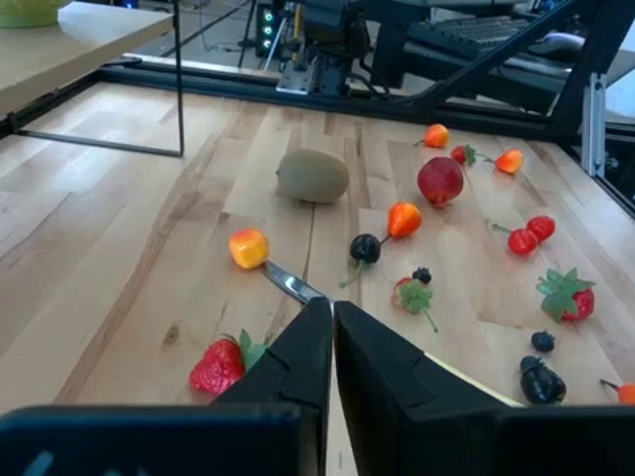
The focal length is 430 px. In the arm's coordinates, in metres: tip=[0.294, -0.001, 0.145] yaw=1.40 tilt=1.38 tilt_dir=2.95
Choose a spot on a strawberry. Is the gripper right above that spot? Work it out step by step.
Strawberry: pixel (570, 296)
Spot straight below the gripper: below the picture
Gap right in the picture: about 0.213 m
Gap up in the picture: about 0.172 m
Picture right, in the arm's axes = (cos(yaw), sin(yaw)) = (cos(1.40), sin(1.40)) = (0.170, 0.985)
Picture up, in the arm's axes = (-sin(yaw), cos(yaw)) = (-0.985, 0.170)
Move = gap right * picture right + gap up * picture up = 0.213 * (0.170, 0.985) + 0.172 * (-0.985, 0.170) = (-0.133, 0.239) m
New position = tip + move = (0.294, -0.001) + (-0.133, 0.239) = (0.161, 0.238) m
Length of the move = sqrt((-0.133)^2 + 0.239^2) = 0.274 m
Lined up (within 0.02 m)? 0.274 >= 0.02, so no
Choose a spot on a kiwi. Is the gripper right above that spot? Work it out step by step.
Kiwi: pixel (311, 172)
Spot straight below the gripper: below the picture
Gap right in the picture: about 0.015 m
Gap up in the picture: about 0.306 m
Picture right, in the arm's axes = (cos(yaw), sin(yaw)) = (cos(1.40), sin(1.40)) = (0.170, 0.985)
Picture up, in the arm's axes = (-sin(yaw), cos(yaw)) = (-0.985, 0.170)
Move = gap right * picture right + gap up * picture up = 0.015 * (0.170, 0.985) + 0.306 * (-0.985, 0.170) = (-0.299, 0.067) m
New position = tip + move = (0.294, -0.001) + (-0.299, 0.067) = (-0.005, 0.066) m
Length of the move = sqrt((-0.299)^2 + 0.067^2) = 0.306 m
Lined up (within 0.02 m)? 0.306 >= 0.02, so no
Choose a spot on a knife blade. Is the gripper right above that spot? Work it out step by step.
Knife blade: pixel (296, 288)
Spot straight below the gripper: below the picture
Gap right in the picture: about 0.006 m
Gap up in the picture: about 0.176 m
Picture right, in the arm's axes = (cos(yaw), sin(yaw)) = (cos(1.40), sin(1.40)) = (0.170, 0.985)
Picture up, in the arm's axes = (-sin(yaw), cos(yaw)) = (-0.985, 0.170)
Move = gap right * picture right + gap up * picture up = 0.006 * (0.170, 0.985) + 0.176 * (-0.985, 0.170) = (-0.172, 0.036) m
New position = tip + move = (0.294, -0.001) + (-0.172, 0.036) = (0.122, 0.035) m
Length of the move = sqrt((-0.172)^2 + 0.036^2) = 0.176 m
Lined up (within 0.02 m)? 0.176 >= 0.02, so no
